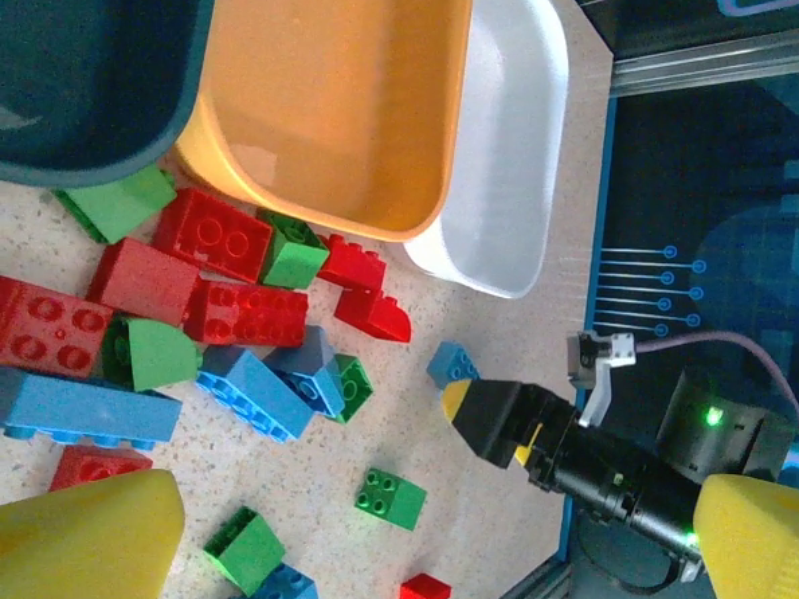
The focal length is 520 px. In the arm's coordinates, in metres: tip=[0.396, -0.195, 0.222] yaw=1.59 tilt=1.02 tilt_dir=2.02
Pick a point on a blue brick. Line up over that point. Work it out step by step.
Blue brick: at (67, 408)
Going straight down, the gripper lands at: (40, 365)
Error right in the image ≈ 0.005 m
Error up in the image ≈ -0.017 m
Image right, in the arm's axes = (cos(yaw), sin(yaw)) = (cos(1.59), sin(1.59)) = (-0.019, 1.000)
Image up, in the arm's axes = (-sin(yaw), cos(yaw)) = (-1.000, -0.019)
Move = error right × image right + error up × image up = 0.005 × (-0.019, 1.000) + (-0.017) × (-1.000, -0.019) = (0.017, 0.005) m
Goal = tip + move = (0.396, -0.195) + (0.017, 0.005) = (0.413, -0.190) m
Distance to move = √(0.017² + 0.005²) = 0.018 m
Already lined up (within 0.02 m)? 0.018 < 0.02, so yes
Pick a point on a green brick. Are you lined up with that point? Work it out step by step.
Green brick: at (246, 549)
Going straight down, the gripper lands at: (40, 365)
Error right in the image ≈ 0.093 m
Error up in the image ≈ -0.124 m
Image right, in the arm's axes = (cos(yaw), sin(yaw)) = (cos(1.59), sin(1.59)) = (-0.019, 1.000)
Image up, in the arm's axes = (-sin(yaw), cos(yaw)) = (-1.000, -0.019)
Move = error right × image right + error up × image up = 0.093 × (-0.019, 1.000) + (-0.124) × (-1.000, -0.019) = (0.122, 0.095) m
Goal = tip + move = (0.396, -0.195) + (0.122, 0.095) = (0.518, -0.100) m
Distance to move = √(0.122² + 0.095²) = 0.155 m
Lined up (within 0.02 m)? 0.155 ≥ 0.02, so no
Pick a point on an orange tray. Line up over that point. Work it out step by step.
Orange tray: at (324, 122)
Going straight down, the gripper lands at: (40, 365)
Error right in the image ≈ 0.158 m
Error up in the image ≈ 0.122 m
Image right, in the arm's axes = (cos(yaw), sin(yaw)) = (cos(1.59), sin(1.59)) = (-0.019, 1.000)
Image up, in the arm's axes = (-sin(yaw), cos(yaw)) = (-1.000, -0.019)
Move = error right × image right + error up × image up = 0.158 × (-0.019, 1.000) + 0.122 × (-1.000, -0.019) = (-0.125, 0.156) m
Goal = tip + move = (0.396, -0.195) + (-0.125, 0.156) = (0.271, -0.039) m
Distance to move = √((-0.125)² + 0.156²) = 0.200 m
Already lined up (within 0.02 m)? 0.200 ≥ 0.02, so no
